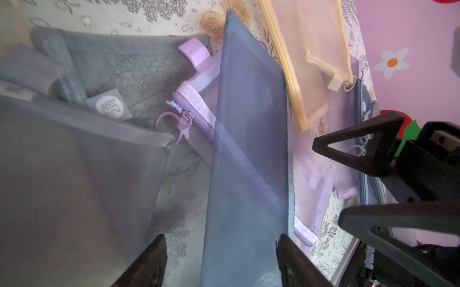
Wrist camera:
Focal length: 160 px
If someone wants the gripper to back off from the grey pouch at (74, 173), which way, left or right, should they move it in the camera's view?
right
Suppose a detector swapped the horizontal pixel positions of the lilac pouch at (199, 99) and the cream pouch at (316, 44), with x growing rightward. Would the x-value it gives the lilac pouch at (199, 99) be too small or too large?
too large
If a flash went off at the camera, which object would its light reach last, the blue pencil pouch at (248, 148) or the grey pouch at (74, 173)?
the blue pencil pouch
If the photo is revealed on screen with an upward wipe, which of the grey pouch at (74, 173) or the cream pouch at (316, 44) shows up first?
the grey pouch
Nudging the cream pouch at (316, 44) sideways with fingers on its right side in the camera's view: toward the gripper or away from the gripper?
toward the gripper
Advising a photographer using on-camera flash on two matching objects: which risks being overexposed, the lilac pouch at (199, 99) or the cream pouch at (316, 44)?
the lilac pouch
